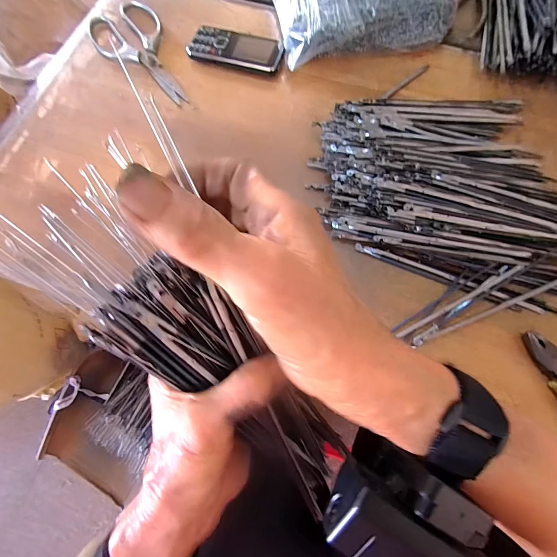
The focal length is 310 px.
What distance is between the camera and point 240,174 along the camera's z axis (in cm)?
15.3

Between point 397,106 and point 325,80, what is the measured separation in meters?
0.108

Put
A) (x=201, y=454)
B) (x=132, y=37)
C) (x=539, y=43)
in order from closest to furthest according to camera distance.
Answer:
1. (x=201, y=454)
2. (x=539, y=43)
3. (x=132, y=37)

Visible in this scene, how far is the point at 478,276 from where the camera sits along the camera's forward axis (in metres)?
0.301

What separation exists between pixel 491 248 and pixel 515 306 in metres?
0.061

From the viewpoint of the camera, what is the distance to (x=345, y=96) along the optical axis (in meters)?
0.397

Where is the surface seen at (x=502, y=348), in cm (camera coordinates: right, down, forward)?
(21.5, 6.7, 29.5)

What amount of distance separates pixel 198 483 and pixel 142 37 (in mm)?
537

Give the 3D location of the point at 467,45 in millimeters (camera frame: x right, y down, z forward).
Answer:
(249, -307, 403)

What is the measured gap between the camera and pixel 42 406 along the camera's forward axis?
2.862ft

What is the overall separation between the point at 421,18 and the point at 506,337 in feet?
1.272

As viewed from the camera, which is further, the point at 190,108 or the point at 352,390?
the point at 190,108

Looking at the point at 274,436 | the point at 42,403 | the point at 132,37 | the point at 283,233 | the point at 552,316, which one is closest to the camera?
the point at 283,233

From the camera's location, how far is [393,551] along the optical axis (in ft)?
0.419

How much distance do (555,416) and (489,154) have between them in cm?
26.6

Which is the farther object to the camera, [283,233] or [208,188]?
[208,188]

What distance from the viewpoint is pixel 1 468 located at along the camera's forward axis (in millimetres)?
856

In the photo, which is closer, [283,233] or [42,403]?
[283,233]

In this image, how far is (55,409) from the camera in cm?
78.8

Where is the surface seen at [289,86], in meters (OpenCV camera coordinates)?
(0.015, -0.252, 0.401)

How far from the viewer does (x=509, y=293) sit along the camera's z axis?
304 mm

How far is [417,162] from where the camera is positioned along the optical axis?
309mm

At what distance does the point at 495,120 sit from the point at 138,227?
443mm
